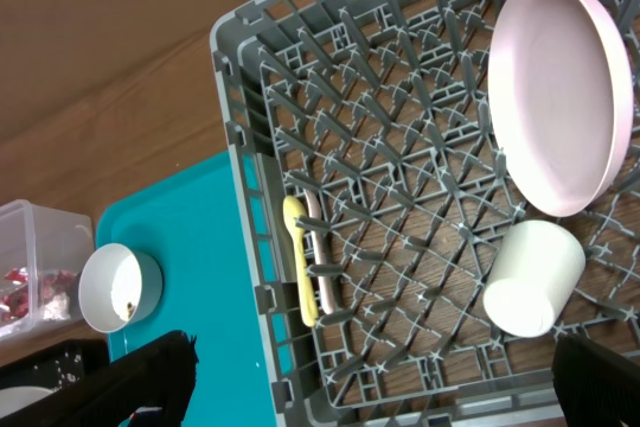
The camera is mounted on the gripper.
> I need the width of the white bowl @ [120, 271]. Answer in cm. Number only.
11.3
